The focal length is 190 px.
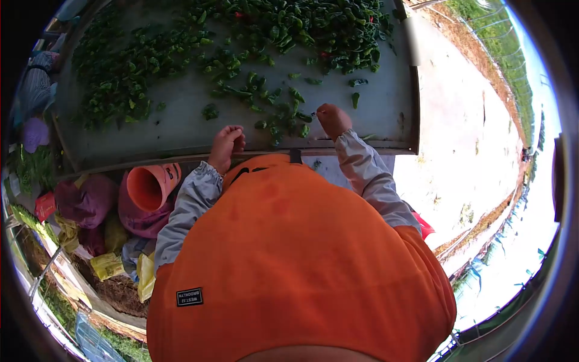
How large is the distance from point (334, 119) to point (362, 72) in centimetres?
26.1

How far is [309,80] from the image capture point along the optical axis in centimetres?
51.3

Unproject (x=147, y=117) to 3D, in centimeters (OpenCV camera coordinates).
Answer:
(-46.5, -21.2, 47.3)

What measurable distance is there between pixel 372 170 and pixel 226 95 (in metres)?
0.450

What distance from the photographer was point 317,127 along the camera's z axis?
1.869ft

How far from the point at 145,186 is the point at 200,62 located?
29.71 inches

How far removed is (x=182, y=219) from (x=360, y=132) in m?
0.588

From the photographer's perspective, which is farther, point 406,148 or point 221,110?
point 406,148

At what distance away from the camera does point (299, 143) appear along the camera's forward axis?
56.0 cm

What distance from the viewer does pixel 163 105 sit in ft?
1.550

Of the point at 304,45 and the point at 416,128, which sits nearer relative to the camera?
the point at 304,45

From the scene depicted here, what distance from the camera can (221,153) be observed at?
1.383 feet

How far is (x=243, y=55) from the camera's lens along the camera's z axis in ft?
1.493

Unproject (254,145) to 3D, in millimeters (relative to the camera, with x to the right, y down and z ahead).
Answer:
(-89, -104, 549)

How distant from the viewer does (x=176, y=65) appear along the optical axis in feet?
1.423

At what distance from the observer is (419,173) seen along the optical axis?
5.966ft

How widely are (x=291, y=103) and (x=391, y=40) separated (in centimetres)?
51.4

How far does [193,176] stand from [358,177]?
1.215 ft

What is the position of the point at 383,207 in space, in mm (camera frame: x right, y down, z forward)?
(198, 56, 330)

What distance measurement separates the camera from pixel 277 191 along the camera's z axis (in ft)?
0.852
